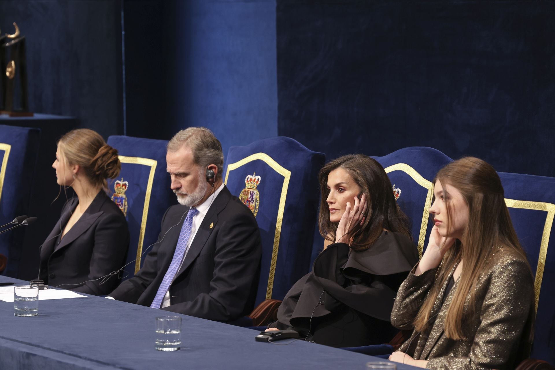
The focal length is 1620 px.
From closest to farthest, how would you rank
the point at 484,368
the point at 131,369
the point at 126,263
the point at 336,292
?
1. the point at 131,369
2. the point at 484,368
3. the point at 336,292
4. the point at 126,263

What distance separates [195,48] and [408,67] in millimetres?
4658

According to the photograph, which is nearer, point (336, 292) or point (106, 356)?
point (106, 356)

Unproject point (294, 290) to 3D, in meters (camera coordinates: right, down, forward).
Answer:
(0.06, 0.37, 5.64)

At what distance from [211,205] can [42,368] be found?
2.60m

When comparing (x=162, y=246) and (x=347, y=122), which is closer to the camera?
(x=162, y=246)

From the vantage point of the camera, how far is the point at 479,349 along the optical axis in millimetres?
4187

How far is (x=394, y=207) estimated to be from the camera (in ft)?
18.0

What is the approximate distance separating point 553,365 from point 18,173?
421 centimetres

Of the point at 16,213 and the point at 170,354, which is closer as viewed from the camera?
the point at 170,354

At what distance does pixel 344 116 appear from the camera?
8312 millimetres

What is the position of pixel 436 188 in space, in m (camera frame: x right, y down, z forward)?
(0.45, 0.01, 4.59)

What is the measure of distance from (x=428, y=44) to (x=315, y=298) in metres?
2.59

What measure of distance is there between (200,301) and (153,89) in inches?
269

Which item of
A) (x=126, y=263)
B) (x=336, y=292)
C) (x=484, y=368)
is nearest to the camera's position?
(x=484, y=368)

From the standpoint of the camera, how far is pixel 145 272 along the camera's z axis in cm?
682

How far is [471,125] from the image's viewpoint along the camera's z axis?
7.30 m

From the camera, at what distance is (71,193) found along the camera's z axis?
10.3 m

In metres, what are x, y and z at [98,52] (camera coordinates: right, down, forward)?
(-1.28, -0.95, 11.62)

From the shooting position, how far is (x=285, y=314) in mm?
5562

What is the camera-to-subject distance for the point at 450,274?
4672mm

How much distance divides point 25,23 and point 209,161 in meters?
5.44

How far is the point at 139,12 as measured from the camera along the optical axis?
12.3 meters
